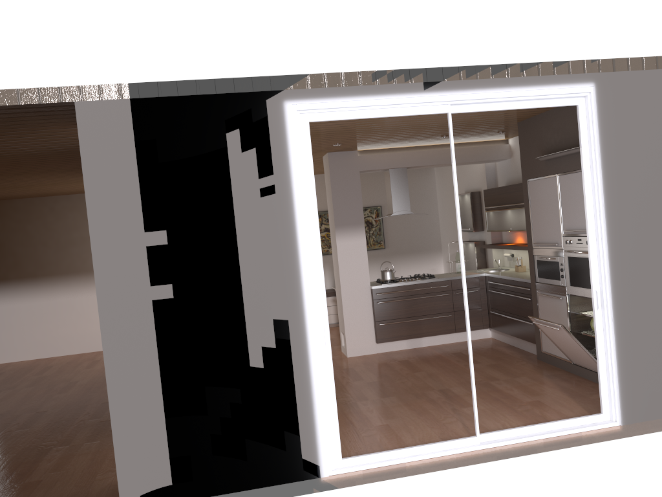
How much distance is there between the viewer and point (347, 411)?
212 inches

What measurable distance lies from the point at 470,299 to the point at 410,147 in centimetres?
219

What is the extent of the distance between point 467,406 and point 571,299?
5.45 feet

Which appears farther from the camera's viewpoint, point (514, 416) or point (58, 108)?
point (514, 416)

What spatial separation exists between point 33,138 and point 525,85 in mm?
3938

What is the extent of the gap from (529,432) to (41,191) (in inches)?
307

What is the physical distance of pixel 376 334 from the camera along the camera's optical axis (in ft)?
24.8

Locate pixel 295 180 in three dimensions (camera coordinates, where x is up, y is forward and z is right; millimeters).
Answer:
(465, 3942, -247)

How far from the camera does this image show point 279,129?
3.91m

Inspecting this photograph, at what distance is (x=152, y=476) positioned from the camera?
12.5ft

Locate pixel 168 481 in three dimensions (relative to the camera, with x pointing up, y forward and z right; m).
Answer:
(-1.56, 3.84, -1.09)

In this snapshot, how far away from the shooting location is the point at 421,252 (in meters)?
10.8

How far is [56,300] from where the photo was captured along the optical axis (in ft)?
31.8

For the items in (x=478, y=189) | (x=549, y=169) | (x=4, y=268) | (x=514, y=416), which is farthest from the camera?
(x=4, y=268)

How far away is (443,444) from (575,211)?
9.00 feet

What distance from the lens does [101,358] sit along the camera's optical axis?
9.13 meters

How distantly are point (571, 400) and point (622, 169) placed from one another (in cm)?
208

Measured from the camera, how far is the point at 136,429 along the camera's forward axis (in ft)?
12.4

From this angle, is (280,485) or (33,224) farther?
(33,224)

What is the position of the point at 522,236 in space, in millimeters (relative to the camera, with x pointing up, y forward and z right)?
(163, 7808, 2610)

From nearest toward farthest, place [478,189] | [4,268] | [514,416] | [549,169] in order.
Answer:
[514,416] → [549,169] → [478,189] → [4,268]

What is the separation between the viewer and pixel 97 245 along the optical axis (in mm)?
3727

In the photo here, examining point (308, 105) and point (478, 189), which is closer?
point (308, 105)
